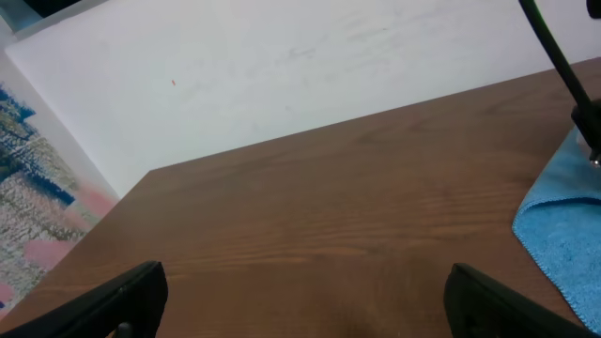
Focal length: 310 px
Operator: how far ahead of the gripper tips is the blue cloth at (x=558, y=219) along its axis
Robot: Around 6.0 inches.
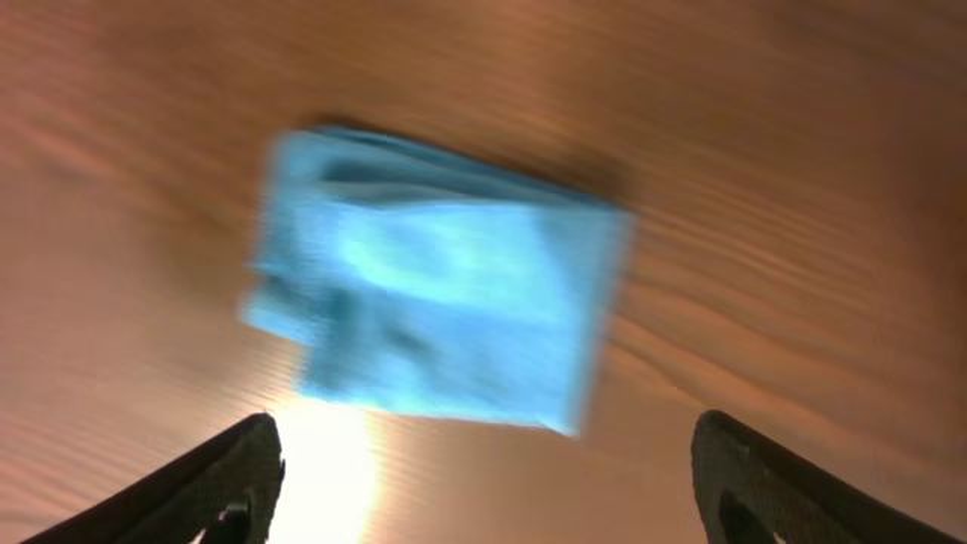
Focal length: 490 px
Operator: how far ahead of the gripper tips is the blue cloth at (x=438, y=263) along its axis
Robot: Around 5.0 inches.
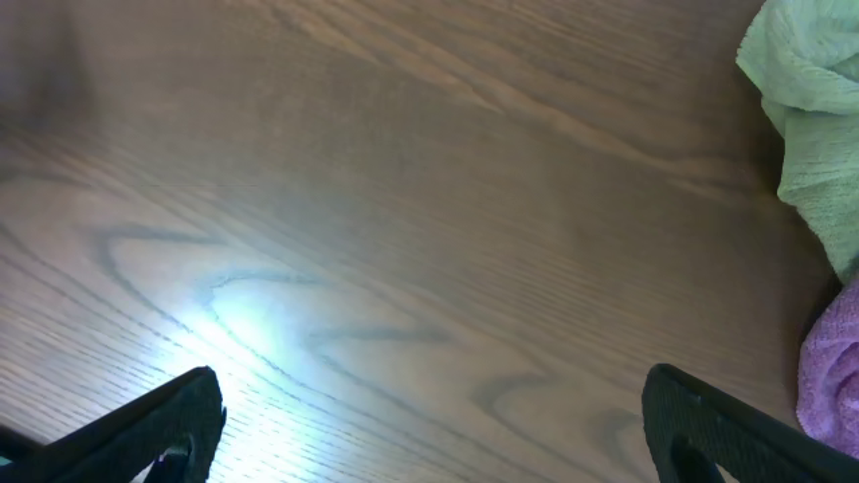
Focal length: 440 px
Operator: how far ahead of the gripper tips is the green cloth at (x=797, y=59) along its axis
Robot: Around 10.1 inches.
